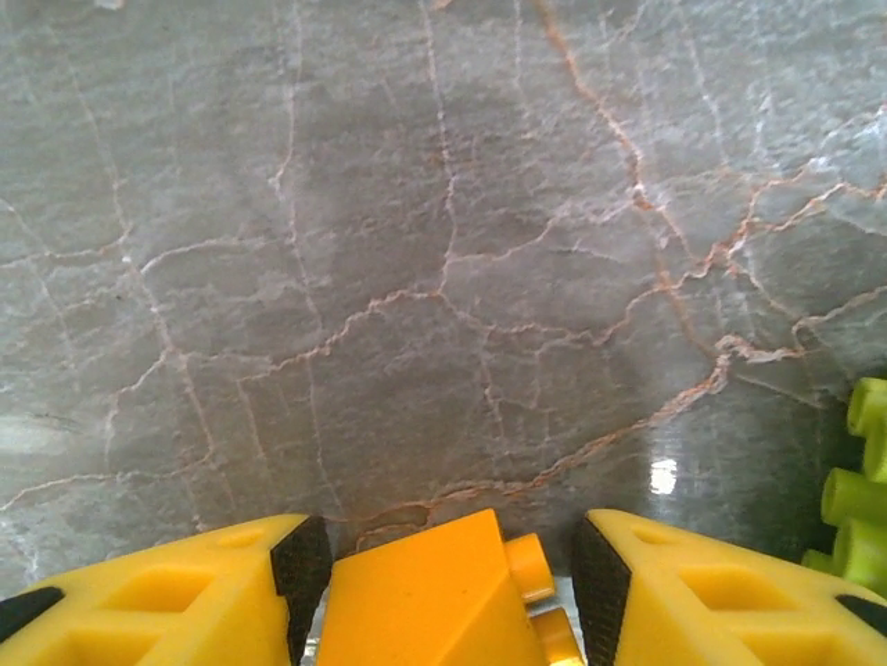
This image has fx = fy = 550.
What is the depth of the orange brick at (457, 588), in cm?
8.6
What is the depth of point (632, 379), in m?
0.085
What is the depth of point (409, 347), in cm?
8.2
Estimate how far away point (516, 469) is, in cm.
8.9
